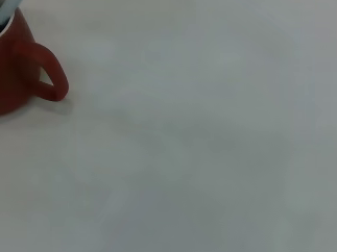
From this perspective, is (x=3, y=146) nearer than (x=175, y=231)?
No

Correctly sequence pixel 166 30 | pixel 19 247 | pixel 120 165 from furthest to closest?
pixel 166 30 → pixel 120 165 → pixel 19 247

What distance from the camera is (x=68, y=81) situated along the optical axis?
0.595 metres

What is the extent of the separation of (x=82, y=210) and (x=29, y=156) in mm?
72

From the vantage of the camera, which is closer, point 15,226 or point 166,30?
point 15,226

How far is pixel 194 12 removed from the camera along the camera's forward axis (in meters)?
0.646

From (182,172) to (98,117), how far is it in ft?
0.309

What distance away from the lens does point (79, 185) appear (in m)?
0.531

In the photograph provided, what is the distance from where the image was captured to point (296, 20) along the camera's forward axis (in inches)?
25.26

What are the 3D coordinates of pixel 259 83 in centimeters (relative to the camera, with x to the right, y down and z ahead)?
(8.4, -3.9, 59.6)

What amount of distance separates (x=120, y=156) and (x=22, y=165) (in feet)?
0.277

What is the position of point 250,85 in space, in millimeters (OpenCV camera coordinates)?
(76, -37, 595)

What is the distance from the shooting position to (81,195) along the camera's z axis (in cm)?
52.6

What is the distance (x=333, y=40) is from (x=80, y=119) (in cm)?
25.5

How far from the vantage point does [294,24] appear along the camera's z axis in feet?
2.096

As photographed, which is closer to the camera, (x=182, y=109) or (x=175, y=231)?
(x=175, y=231)

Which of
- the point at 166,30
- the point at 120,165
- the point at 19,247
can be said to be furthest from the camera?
the point at 166,30

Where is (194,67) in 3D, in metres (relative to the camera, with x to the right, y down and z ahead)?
(0.025, -0.055, 0.606)

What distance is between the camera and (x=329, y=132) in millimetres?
565

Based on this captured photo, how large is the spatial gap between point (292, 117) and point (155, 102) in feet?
0.405

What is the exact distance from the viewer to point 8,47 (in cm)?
51.7

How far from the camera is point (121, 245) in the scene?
500mm

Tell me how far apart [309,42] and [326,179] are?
0.504ft
